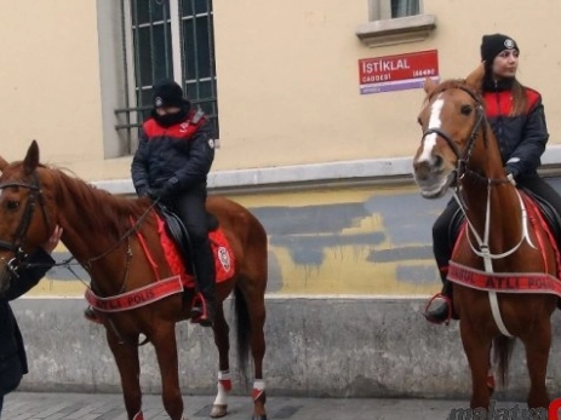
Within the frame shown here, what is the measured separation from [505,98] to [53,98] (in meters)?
4.93

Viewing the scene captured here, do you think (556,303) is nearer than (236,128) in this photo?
Yes

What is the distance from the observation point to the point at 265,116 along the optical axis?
6883 millimetres

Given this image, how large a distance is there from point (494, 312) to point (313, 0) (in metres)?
3.64

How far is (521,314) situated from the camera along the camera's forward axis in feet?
13.7

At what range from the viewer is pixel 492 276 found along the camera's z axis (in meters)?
4.12

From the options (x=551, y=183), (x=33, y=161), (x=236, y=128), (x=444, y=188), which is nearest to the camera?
(x=444, y=188)

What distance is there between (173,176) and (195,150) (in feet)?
0.79

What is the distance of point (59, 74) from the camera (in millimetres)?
7704

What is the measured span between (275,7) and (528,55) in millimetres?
2292

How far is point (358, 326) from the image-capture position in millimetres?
6488

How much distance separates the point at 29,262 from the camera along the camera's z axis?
13.7ft

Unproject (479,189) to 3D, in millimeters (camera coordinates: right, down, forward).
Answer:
(1063, -110, 3959)

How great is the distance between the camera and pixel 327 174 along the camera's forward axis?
6514 millimetres

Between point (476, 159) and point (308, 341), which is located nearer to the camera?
point (476, 159)

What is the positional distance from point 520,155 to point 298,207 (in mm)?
2702

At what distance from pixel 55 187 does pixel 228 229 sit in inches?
75.7

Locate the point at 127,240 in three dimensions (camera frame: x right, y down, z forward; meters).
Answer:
(-1.00, 0.20, 4.84)

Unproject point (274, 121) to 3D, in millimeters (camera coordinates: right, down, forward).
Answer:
(-56, -818, 6852)

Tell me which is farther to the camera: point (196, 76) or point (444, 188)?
point (196, 76)

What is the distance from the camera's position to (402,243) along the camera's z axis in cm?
634

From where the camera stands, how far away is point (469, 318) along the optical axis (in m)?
4.27

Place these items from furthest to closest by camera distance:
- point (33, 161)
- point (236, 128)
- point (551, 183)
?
1. point (236, 128)
2. point (551, 183)
3. point (33, 161)
